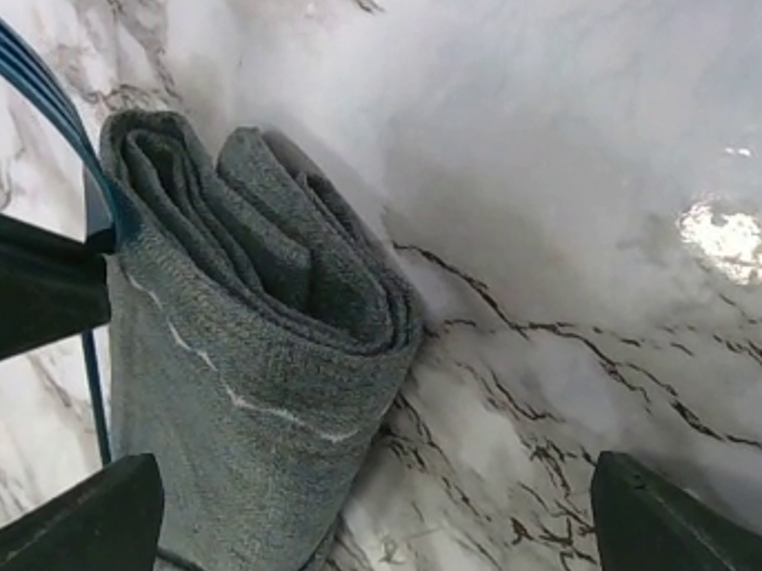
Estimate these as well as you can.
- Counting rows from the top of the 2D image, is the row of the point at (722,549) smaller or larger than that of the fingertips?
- The row number is larger for the point at (722,549).
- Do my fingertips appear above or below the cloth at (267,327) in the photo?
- The fingertips appear below the cloth at (267,327) in the photo.
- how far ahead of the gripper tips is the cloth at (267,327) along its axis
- Around 1.1 in forward.
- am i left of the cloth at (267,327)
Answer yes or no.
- no
